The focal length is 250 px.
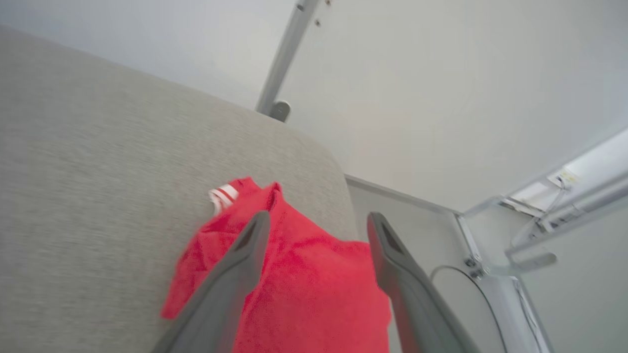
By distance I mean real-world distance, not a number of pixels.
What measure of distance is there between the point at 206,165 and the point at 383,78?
435mm

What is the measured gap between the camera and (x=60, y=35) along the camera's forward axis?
38.3 cm

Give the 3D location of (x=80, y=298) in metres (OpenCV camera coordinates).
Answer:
(-0.144, 0.075, 0.141)

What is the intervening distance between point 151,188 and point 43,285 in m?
0.094

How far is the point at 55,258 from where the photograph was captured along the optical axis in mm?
148

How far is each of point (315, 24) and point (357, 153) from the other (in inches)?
13.16

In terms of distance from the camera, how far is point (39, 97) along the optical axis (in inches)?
8.62

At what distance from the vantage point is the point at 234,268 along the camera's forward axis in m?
0.073

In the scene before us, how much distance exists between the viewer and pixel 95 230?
0.554ft

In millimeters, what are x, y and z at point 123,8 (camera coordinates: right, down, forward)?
(-284, -251, 371)

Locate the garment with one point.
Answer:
[315, 296]

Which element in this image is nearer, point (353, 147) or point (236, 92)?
point (236, 92)

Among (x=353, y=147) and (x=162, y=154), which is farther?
(x=353, y=147)

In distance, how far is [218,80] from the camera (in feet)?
1.522

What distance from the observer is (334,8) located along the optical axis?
444mm

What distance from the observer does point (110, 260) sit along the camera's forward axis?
0.162 metres

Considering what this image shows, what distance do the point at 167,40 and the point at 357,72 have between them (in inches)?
13.70

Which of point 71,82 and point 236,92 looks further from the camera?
point 236,92
